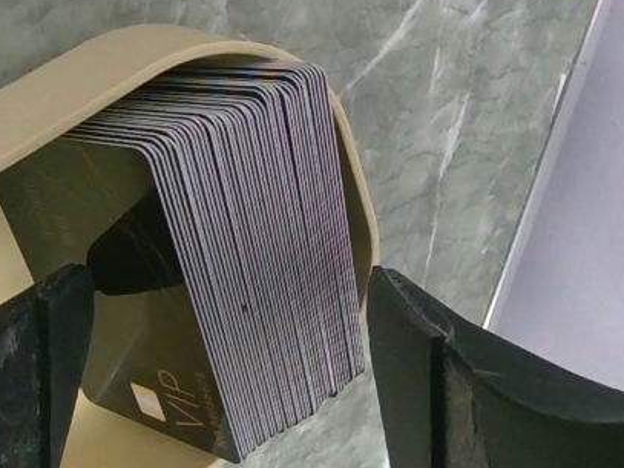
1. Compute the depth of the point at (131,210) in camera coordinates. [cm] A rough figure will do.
13 cm
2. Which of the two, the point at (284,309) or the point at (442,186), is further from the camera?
The point at (442,186)
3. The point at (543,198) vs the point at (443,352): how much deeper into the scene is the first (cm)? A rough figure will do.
24 cm
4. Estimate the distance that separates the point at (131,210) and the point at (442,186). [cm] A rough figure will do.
15 cm
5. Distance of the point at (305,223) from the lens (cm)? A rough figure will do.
15 cm
